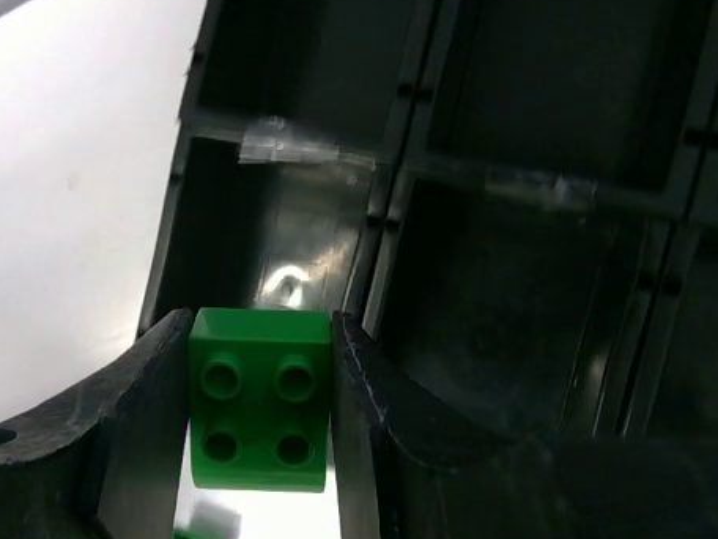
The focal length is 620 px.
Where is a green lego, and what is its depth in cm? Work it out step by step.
Location: (262, 363)
Opposite edges: (256, 487), (262, 311)
Size in pixels = √((262 - 256)² + (487 - 311)²) = 176 px
Physical size ≈ 4.0 cm
Depth = focal length · physical size / size in pixels = 620 · 4.0 / 176 = 14.1 cm
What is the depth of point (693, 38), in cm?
26.9
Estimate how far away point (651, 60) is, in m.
0.324
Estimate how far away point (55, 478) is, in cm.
6.1
